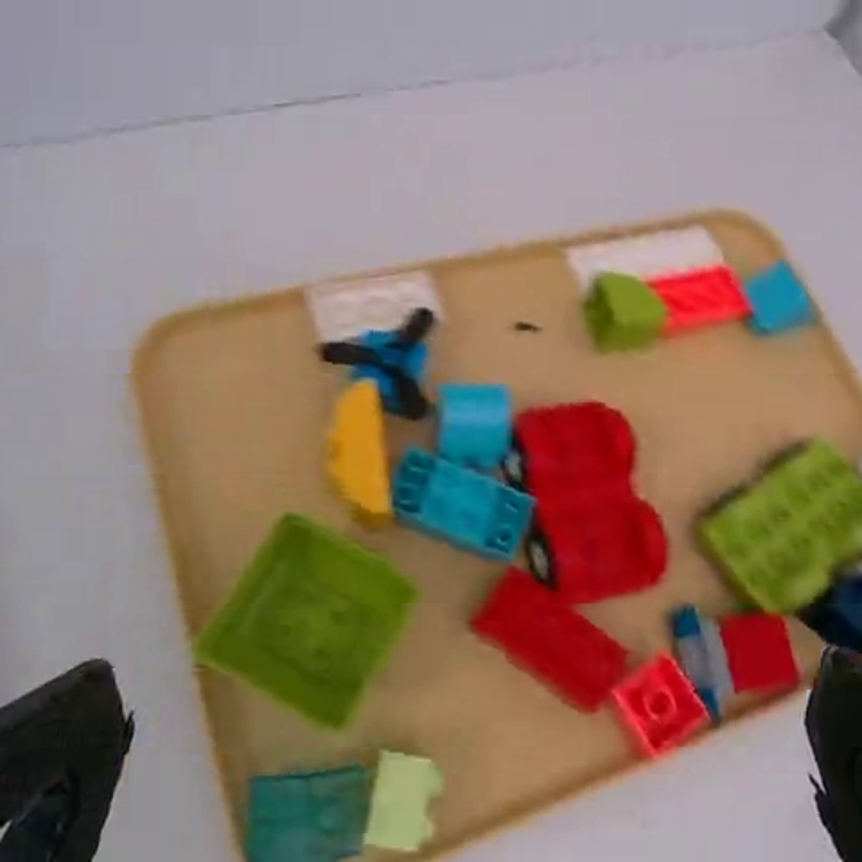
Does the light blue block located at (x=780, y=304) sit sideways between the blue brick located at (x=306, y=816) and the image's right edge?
yes

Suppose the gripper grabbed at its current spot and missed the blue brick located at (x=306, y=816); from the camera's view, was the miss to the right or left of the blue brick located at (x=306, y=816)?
right

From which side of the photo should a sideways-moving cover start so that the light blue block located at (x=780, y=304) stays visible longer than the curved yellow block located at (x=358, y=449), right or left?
left

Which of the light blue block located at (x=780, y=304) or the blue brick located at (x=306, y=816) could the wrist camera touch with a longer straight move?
the light blue block

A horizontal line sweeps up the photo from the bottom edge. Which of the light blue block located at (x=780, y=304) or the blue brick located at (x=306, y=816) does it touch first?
the blue brick

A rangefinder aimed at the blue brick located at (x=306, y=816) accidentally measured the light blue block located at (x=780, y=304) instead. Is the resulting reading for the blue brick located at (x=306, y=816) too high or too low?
too high

